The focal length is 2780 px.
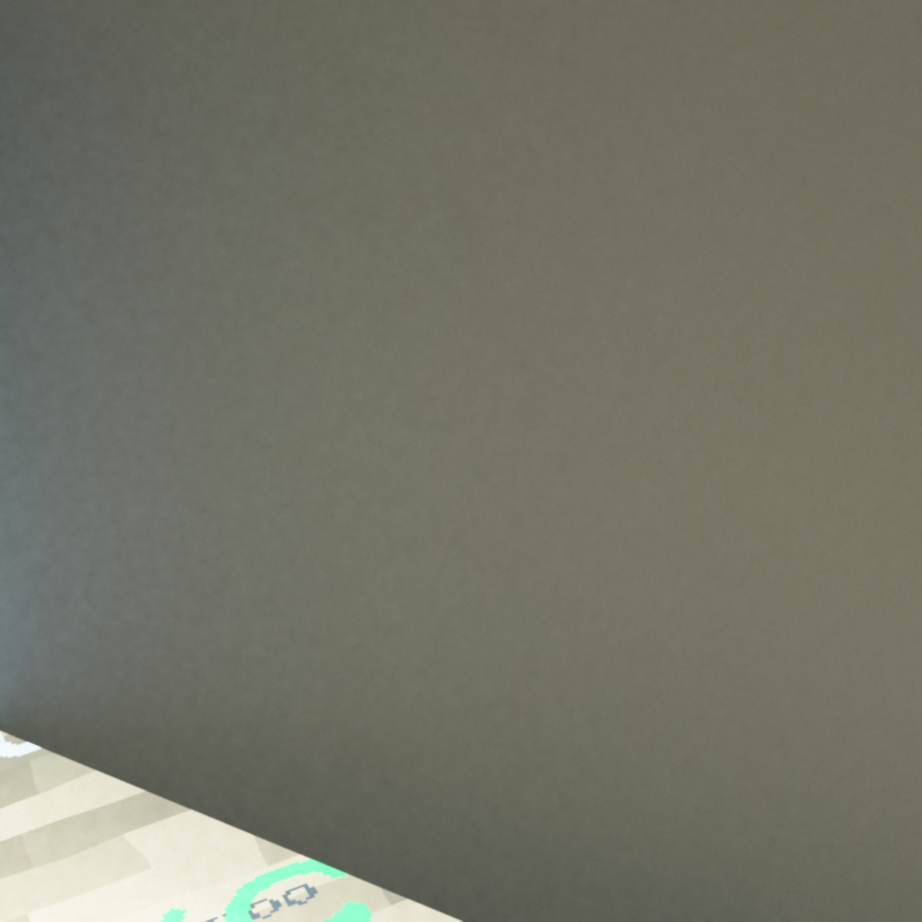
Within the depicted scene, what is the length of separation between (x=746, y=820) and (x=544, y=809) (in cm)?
3.9

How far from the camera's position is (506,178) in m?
0.334

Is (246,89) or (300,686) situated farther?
(300,686)

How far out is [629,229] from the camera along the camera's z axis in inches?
12.71

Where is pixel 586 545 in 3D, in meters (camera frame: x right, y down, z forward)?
(0.016, 0.011, 0.354)

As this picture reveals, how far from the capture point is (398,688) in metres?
0.397

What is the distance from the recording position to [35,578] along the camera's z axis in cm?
45.6

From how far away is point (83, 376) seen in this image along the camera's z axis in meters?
0.419

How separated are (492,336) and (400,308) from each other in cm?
1.6

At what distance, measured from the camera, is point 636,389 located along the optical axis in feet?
1.096

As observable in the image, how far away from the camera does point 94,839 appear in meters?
0.451

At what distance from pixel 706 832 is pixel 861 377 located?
0.264ft

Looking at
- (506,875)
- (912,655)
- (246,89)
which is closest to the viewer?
(912,655)

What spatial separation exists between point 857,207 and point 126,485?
0.527 ft

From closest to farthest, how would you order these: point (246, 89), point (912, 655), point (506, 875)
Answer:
point (912, 655) < point (246, 89) < point (506, 875)

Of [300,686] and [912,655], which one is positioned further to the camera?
[300,686]

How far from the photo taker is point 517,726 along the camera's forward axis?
15.01 inches

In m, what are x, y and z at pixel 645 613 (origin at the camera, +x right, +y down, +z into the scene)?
(0.023, 0.019, 0.351)

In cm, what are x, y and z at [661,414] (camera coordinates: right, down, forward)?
(2.4, -0.6, 33.3)

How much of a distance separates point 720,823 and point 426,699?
0.174 ft

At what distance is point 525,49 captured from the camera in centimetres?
32.2

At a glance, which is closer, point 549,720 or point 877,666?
point 877,666
